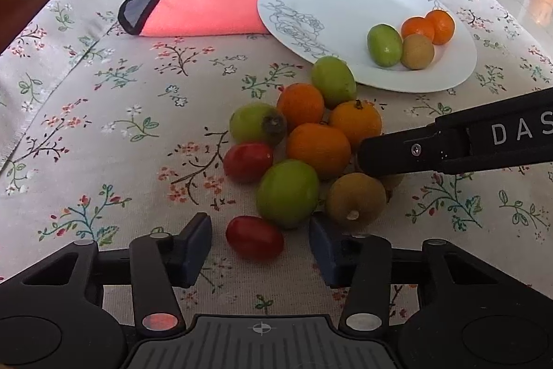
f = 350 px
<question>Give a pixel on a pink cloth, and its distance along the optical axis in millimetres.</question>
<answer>(207, 1), 292 millimetres</answer>
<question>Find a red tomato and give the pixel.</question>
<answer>(254, 238)</answer>
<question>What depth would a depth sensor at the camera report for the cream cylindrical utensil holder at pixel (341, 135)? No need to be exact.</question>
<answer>not in the image</answer>
